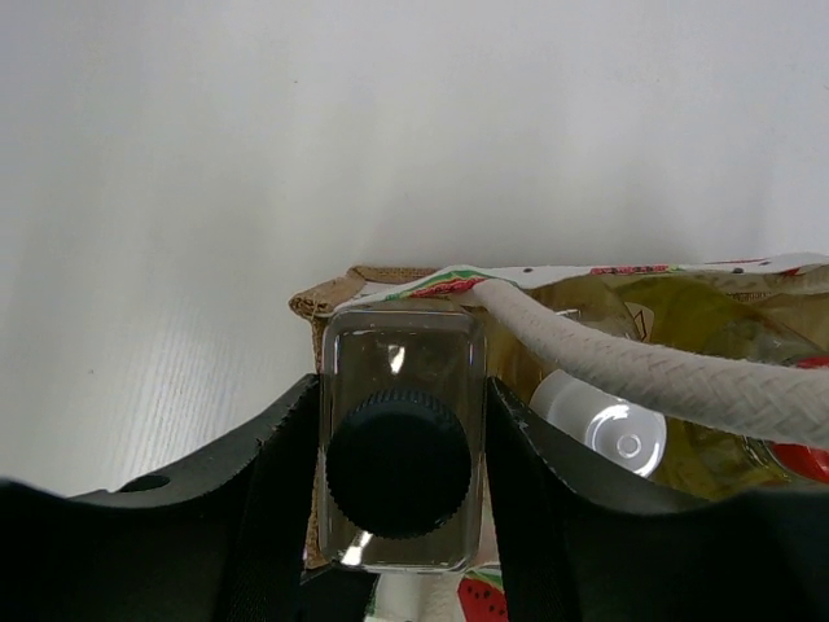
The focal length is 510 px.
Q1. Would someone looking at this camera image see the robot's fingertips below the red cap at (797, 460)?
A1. No.

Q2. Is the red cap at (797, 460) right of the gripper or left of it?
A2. Right.

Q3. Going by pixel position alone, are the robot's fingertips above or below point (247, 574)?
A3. Above.

